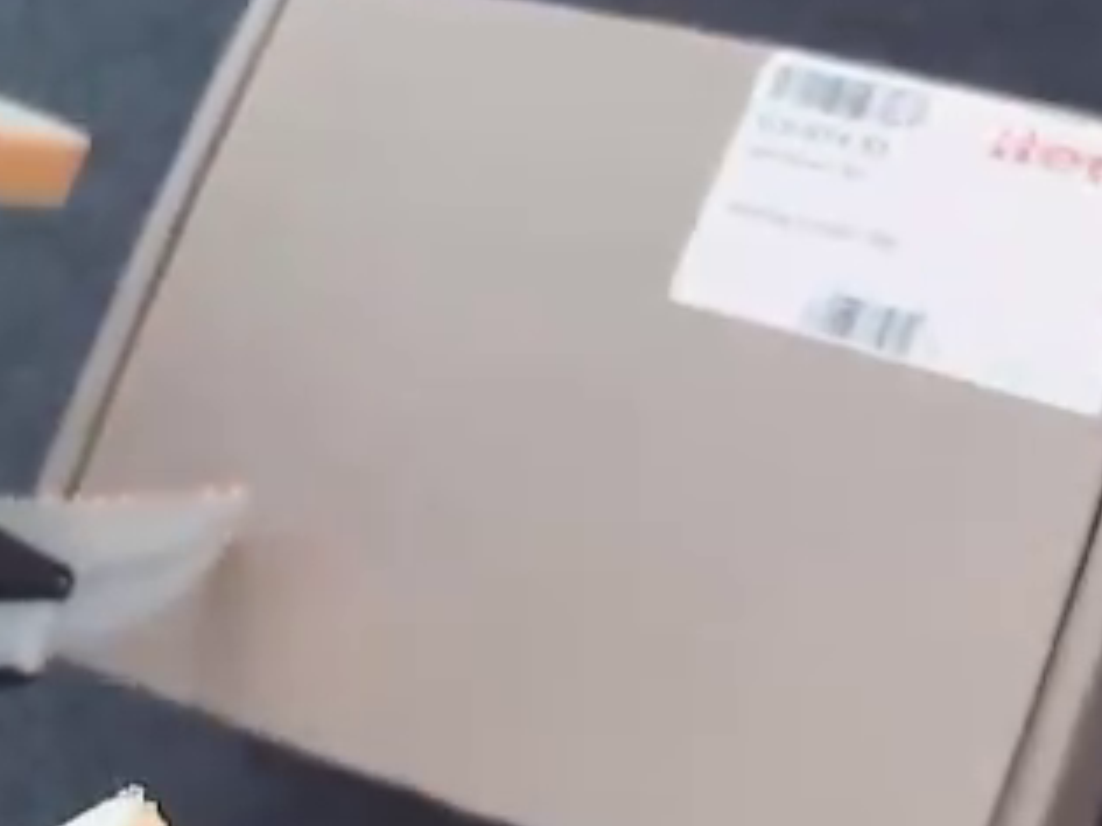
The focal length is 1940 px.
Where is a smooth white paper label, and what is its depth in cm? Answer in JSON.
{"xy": [935, 229], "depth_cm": 28.3}
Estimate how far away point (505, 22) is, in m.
0.31
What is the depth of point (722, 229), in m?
0.29
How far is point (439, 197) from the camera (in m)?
0.30
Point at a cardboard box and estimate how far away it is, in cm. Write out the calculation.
Position in the image: (718, 421)
Opposite edges: (516, 824), (765, 48)
Size in the image = √((765 - 516)² + (824 - 48)²) = 815 px
Real size ≈ 12.6 cm
Distance = focal length × real size / size in the image = 1940 × 12.6 / 815 = 30.0 cm
